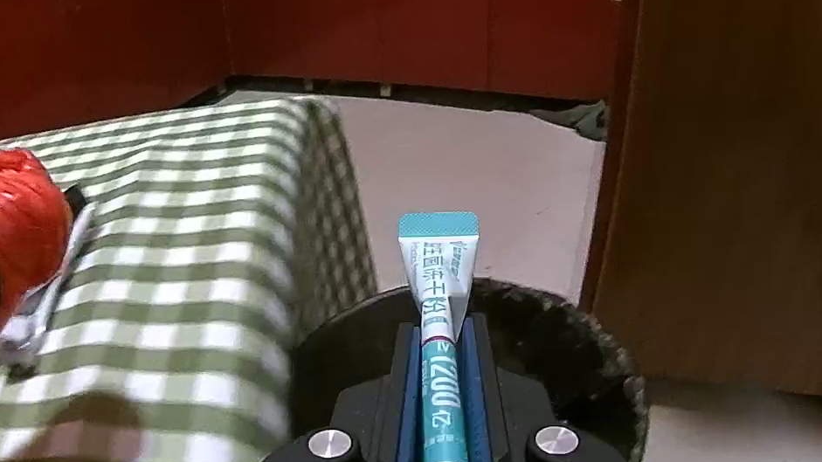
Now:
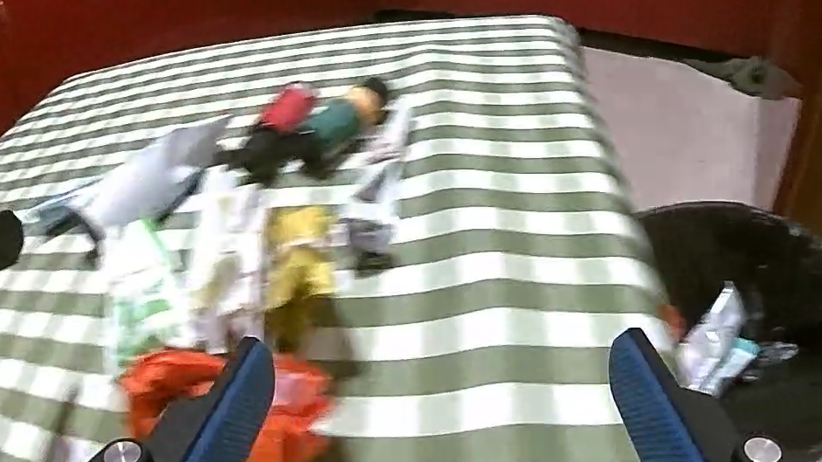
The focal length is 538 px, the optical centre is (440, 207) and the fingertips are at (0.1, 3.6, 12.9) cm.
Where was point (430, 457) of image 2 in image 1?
out of view
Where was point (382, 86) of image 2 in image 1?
[79, 194]
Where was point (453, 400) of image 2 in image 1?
out of view
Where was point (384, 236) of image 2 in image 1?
[24, 348]
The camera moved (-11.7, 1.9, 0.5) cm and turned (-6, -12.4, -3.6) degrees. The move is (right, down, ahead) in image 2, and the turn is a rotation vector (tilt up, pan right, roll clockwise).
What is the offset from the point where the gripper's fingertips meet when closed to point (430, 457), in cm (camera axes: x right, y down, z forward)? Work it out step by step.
Match in image 1: out of view, so can't triangulate
Depth by eye ~ 14.0 cm
Right of the camera ~ -0.3 cm
Down from the camera ~ 7.0 cm
From the fingertips = (right, down, depth) - fingertips = (-0.3, 7.0, 14.0) - (0.1, 3.6, 12.9) = (-0.4, 3.4, 1.1) cm
Is that point where the fingertips would close? no
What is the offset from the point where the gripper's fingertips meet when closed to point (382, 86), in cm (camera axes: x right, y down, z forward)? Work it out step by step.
Match in image 1: (79, 194)
Lens distortion: too large to triangulate
Depth by eye ~ 29.4 cm
Right of the camera ~ -3.3 cm
Down from the camera ~ -6.7 cm
From the fingertips = (right, down, depth) - fingertips = (-3.3, -6.7, 29.4) - (0.1, 3.6, 12.9) = (-3.4, -10.3, 16.5) cm
Is that point where the fingertips would close? no
